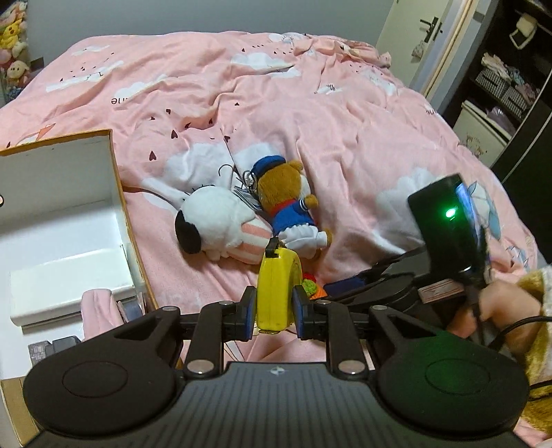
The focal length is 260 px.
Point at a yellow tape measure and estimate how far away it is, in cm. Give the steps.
Pixel: (276, 286)
Edges: (271, 333), (285, 246)
Size in pixels = sqrt((285 - 271)^2 + (333 - 246)^2) = 88 px
True size ≈ 5.5 cm
Depth = focal length * true size / size in pixels = 260 * 5.5 / 88 = 16.2 cm
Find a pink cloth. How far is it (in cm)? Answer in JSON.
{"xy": [100, 310], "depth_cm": 15.7}
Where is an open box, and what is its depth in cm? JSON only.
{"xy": [119, 193], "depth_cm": 19.8}
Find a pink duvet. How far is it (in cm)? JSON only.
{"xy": [311, 114], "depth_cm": 36.3}
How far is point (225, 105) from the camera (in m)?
0.465
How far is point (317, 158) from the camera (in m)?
0.323
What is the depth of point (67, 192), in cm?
25.4
